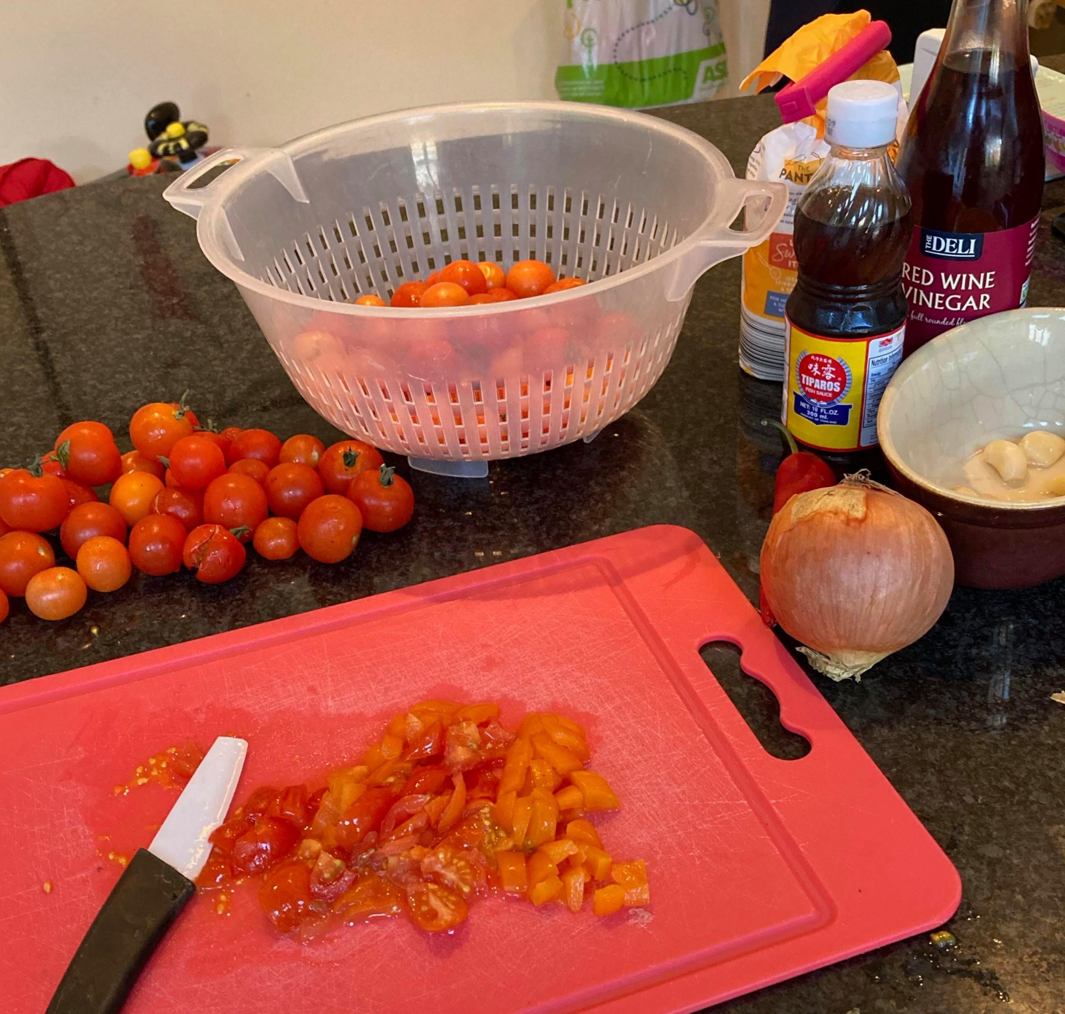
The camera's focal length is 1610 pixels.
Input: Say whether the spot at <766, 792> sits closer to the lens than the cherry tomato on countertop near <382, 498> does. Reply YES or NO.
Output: YES
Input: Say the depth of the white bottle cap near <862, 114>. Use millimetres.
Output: about 661 millimetres
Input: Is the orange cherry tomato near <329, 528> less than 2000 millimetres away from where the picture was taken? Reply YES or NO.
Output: YES
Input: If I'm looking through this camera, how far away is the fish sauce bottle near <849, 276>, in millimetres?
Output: about 705 millimetres
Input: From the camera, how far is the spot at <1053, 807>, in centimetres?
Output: about 63.9 centimetres
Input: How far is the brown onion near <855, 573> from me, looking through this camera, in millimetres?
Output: about 651 millimetres
